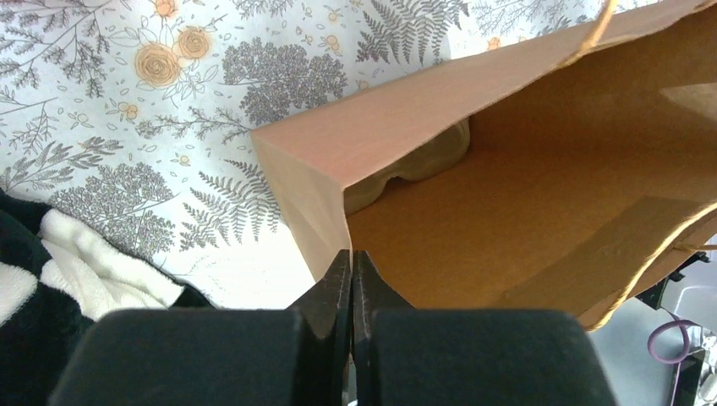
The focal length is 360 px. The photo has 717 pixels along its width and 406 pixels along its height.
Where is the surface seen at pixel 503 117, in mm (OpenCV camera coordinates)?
(145, -91, 368)

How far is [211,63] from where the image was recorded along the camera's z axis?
1.204 ft

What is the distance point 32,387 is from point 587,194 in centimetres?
41.0

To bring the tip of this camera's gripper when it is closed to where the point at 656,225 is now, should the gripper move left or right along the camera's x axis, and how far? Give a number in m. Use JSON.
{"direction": "right", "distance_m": 0.165}

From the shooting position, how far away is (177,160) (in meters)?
0.375

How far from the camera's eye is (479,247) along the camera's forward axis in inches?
9.64

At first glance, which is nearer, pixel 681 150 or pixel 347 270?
pixel 347 270

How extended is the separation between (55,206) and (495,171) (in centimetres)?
42.7

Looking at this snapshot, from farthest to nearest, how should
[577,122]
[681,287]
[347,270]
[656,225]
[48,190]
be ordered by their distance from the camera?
[681,287]
[48,190]
[577,122]
[656,225]
[347,270]

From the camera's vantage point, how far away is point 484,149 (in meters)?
0.400

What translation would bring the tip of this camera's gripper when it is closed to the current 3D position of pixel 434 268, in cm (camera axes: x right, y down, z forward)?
(5.1, 2.2, 9.1)

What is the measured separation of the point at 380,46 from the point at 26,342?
416 millimetres

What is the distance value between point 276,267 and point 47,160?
0.806ft

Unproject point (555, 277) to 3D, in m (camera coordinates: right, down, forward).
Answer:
(0.106, 0.038, 0.197)

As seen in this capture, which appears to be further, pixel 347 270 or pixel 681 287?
pixel 681 287

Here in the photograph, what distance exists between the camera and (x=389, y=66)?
425mm

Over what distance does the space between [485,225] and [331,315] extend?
0.697 ft

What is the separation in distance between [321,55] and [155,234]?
263mm

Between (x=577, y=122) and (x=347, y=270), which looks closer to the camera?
(x=347, y=270)

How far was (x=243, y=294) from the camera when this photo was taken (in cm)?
42.6

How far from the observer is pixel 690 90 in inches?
8.64

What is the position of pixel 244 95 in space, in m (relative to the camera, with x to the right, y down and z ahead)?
(-0.122, -0.118, 0.383)

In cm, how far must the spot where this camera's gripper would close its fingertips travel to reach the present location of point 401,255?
12.5

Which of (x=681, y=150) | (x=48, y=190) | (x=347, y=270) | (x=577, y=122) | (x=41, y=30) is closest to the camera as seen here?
(x=347, y=270)

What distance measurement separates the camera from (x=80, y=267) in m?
0.327

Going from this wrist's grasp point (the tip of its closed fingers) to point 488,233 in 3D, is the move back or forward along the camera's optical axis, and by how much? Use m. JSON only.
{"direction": "forward", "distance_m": 0.108}

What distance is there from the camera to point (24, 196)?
13.43 inches
